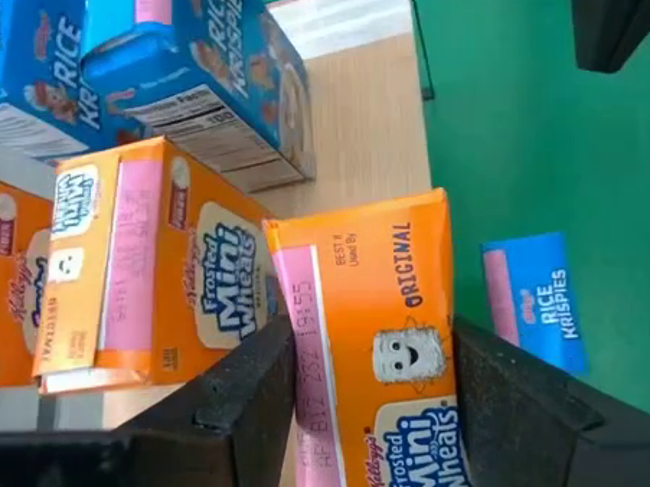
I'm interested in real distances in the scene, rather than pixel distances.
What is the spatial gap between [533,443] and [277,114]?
18.0cm

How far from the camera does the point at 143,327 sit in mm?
124

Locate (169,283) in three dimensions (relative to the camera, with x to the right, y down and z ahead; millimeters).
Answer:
(-45, 11, 134)

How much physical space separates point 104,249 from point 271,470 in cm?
8.1

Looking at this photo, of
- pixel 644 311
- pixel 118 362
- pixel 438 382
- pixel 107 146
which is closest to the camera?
pixel 438 382

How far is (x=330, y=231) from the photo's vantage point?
9.5cm

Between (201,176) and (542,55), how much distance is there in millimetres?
345

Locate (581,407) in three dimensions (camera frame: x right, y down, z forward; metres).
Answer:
(0.035, 0.022, 0.063)

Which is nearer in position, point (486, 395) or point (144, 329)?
point (486, 395)

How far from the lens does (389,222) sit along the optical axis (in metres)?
0.09

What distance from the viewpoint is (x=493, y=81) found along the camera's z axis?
39.4 centimetres

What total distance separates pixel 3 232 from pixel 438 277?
15.7 centimetres

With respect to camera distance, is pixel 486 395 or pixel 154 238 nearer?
pixel 486 395

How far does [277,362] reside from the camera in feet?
0.27

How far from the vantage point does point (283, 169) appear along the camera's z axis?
236 millimetres

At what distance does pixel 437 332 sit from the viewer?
9.2 centimetres

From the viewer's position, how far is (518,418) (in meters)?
0.07

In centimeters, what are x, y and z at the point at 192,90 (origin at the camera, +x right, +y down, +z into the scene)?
(-4.7, -5.4, 16.7)

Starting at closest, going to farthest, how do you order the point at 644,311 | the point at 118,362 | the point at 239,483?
the point at 239,483
the point at 118,362
the point at 644,311

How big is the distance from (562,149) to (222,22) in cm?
29.0

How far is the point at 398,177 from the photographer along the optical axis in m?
0.24

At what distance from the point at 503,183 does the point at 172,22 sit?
0.29m

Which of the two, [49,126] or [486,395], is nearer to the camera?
[486,395]
